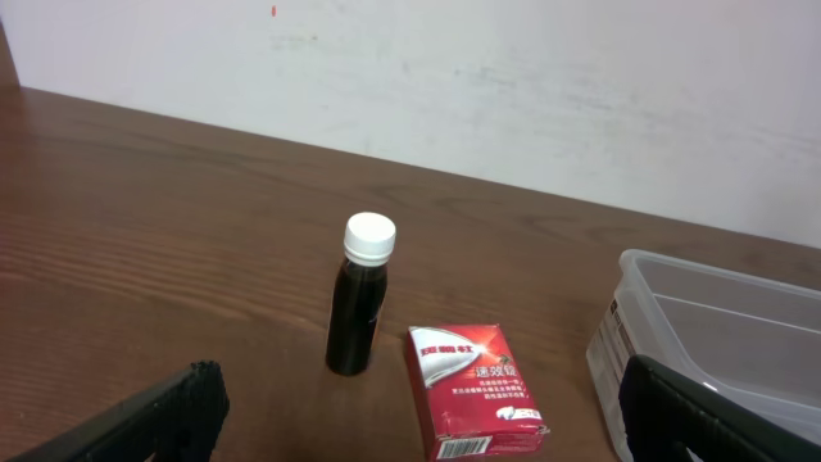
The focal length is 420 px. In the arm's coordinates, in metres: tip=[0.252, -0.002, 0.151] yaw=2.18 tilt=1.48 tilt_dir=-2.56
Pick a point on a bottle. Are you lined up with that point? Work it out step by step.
Bottle: at (361, 288)
Going straight down, the gripper lands: below the picture
Error right in the picture ≈ -0.011 m
Error up in the picture ≈ 0.132 m
Picture right, in the arm's axes = (cos(yaw), sin(yaw)) = (cos(2.18), sin(2.18)) = (-0.572, 0.820)
Picture up, in the arm's axes = (-sin(yaw), cos(yaw)) = (-0.820, -0.572)
Move = error right × picture right + error up × picture up = -0.011 × (-0.572, 0.820) + 0.132 × (-0.820, -0.572) = (-0.102, -0.085) m
Target = tip + move = (0.252, -0.002) + (-0.102, -0.085) = (0.150, -0.087) m
Length of the move = √((-0.102)² + (-0.085)²) = 0.133 m
Lined up (within 0.02 m)? 0.133 ≥ 0.02, so no
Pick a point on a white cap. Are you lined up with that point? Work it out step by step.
White cap: at (372, 230)
Going straight down, the gripper lands: below the picture
Error right in the picture ≈ -0.011 m
Error up in the picture ≈ 0.141 m
Picture right, in the arm's axes = (cos(yaw), sin(yaw)) = (cos(2.18), sin(2.18)) = (-0.572, 0.820)
Picture up, in the arm's axes = (-sin(yaw), cos(yaw)) = (-0.820, -0.572)
Move = error right × picture right + error up × picture up = -0.011 × (-0.572, 0.820) + 0.141 × (-0.820, -0.572) = (-0.109, -0.090) m
Target = tip + move = (0.252, -0.002) + (-0.109, -0.090) = (0.143, -0.092) m
Length of the move = √((-0.109)² + (-0.090)²) = 0.141 m
Lined up (within 0.02 m)? 0.141 ≥ 0.02, so no
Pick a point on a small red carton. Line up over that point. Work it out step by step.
Small red carton: at (480, 417)
Going straight down, the gripper lands: below the picture
Error right in the picture ≈ 0.071 m
Error up in the picture ≈ 0.087 m
Picture right, in the arm's axes = (cos(yaw), sin(yaw)) = (cos(2.18), sin(2.18)) = (-0.572, 0.820)
Picture up, in the arm's axes = (-sin(yaw), cos(yaw)) = (-0.820, -0.572)
Move = error right × picture right + error up × picture up = 0.071 × (-0.572, 0.820) + 0.087 × (-0.820, -0.572) = (-0.112, 0.008) m
Target = tip + move = (0.252, -0.002) + (-0.112, 0.008) = (0.140, 0.006) m
Length of the move = √((-0.112)² + 0.008²) = 0.112 m
Lined up to begin with (within 0.02 m)? 0.112 ≥ 0.02, so no
